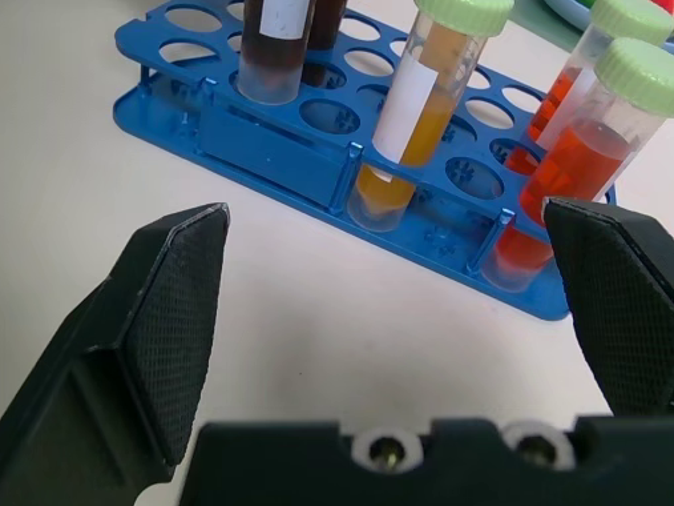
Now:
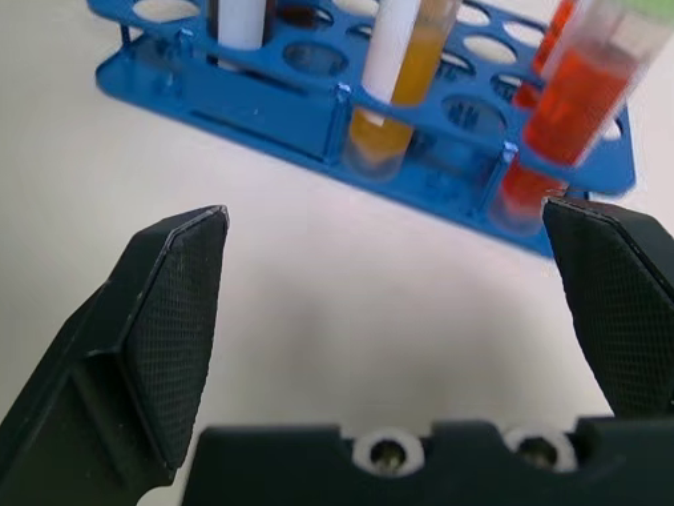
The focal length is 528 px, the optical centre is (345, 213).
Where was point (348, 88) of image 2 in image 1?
[360, 146]
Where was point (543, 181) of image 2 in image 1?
[536, 245]
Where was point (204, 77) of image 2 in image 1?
[219, 122]
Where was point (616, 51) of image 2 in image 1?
[611, 134]
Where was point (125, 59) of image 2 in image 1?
[141, 95]
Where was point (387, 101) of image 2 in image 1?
[396, 162]
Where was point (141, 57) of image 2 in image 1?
[157, 95]
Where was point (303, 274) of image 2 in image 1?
[306, 321]
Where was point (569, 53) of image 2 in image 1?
[568, 130]
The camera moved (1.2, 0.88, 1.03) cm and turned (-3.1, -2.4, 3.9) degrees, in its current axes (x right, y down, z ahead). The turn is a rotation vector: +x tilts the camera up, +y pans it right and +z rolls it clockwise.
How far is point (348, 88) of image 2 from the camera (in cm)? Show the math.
Same point in image 1: (360, 146)
Lens distortion: small
Corrected for the turn = (360, 146) rotated by (3.1, 2.4, -3.9) degrees = (377, 115)
Disparity in x = 377 - 348 = 29 px
Pixels from centre = 377 - 345 = 32 px
Depth = (focal length · move right - pixels from centre · move ahead) / disparity = (528 · 1.2 - 32 · 1.03) / 29 = (633.6 - 32.96) / 29 = 600.64 / 29 = 20.7 cm
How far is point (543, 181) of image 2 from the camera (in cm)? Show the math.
Same point in image 1: (536, 245)
Lens distortion: small
Corrected for the turn = (536, 245) rotated by (3.1, 2.4, -3.9) degrees = (562, 203)
Disparity in y = 203 - 181 = 22 px
Pixels from centre = 203 - 213 = -10 px
Depth = (focal length · move down - pixels from centre · move ahead) / disparity = (528 · 0.88 - (-10) · 1.03) / 22 = (464.64 - (-10.3)) / 22 = 474.94 / 22 = 21.6 cm
